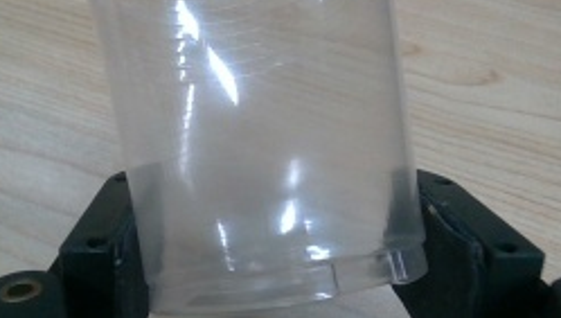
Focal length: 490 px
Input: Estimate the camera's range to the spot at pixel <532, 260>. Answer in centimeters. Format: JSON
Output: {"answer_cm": 7.3}
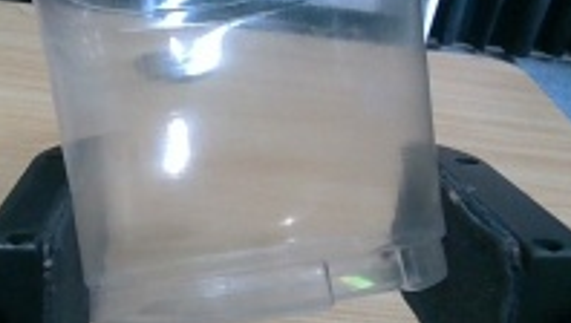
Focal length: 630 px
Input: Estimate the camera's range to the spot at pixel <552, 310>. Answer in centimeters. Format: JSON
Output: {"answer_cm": 8.1}
